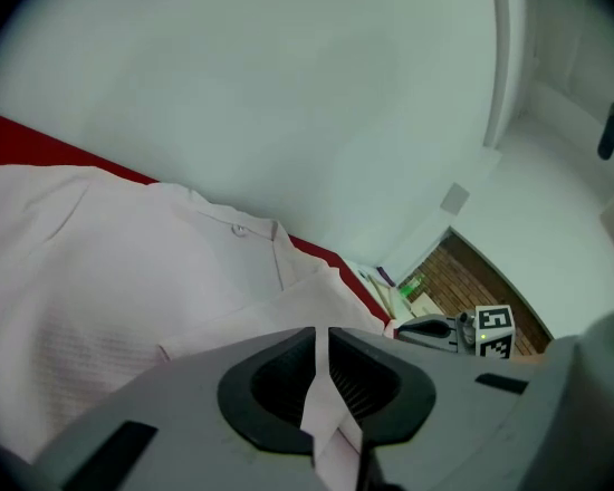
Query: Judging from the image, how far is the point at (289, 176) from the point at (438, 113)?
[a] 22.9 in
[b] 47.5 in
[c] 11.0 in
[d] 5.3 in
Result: a
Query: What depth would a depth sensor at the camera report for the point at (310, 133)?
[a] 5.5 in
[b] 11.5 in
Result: b
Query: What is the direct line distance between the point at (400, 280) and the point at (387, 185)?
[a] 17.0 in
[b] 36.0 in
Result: b
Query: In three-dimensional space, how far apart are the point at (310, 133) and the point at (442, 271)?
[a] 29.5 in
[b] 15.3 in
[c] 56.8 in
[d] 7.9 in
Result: c
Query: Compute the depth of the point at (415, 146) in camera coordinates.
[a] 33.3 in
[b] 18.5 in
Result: b
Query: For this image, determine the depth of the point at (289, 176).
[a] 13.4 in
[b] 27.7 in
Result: a
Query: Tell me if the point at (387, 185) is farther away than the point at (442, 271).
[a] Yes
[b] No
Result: b
